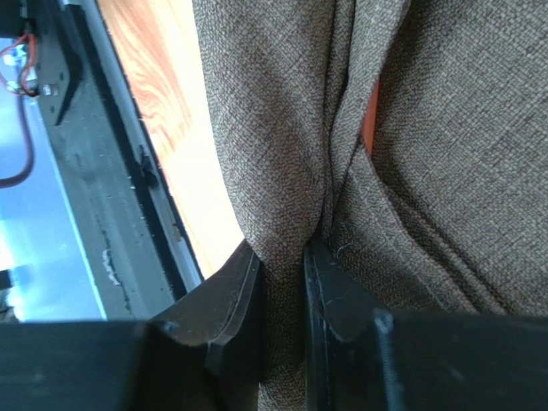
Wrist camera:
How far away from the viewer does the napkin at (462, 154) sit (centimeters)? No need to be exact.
Estimated at 11 centimeters.
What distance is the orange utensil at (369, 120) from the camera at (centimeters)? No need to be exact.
Close to 12 centimeters.
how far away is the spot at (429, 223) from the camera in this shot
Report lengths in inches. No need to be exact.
Looks like 5 inches.
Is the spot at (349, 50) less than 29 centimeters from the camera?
Yes.
